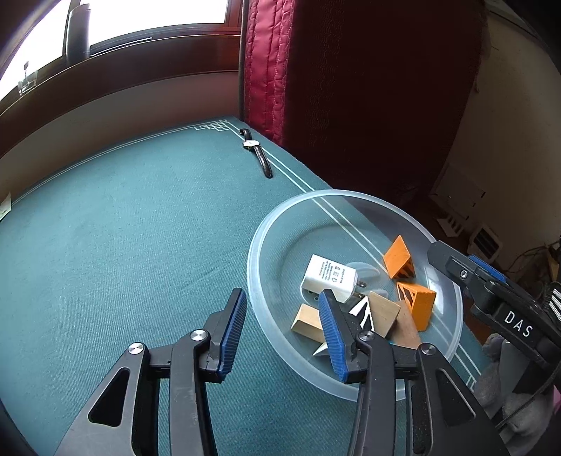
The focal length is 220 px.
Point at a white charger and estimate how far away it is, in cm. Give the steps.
Pixel: (328, 275)
Opposite edges: (305, 270), (355, 288)
Apparent size = sqrt((355 - 305)^2 + (288 - 270)^2) = 53 px
Real size ≈ 4.6 cm
Depth = focal length * real size / apparent size = 220 * 4.6 / 53 = 19.1 cm
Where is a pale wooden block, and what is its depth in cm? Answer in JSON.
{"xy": [307, 323], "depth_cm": 14.6}
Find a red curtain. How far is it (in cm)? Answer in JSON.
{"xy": [351, 88], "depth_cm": 35.8}
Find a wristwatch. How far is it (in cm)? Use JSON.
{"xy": [258, 154], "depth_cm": 32.4}
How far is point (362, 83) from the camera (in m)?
0.36
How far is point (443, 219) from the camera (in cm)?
152.3
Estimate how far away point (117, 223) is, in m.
0.21
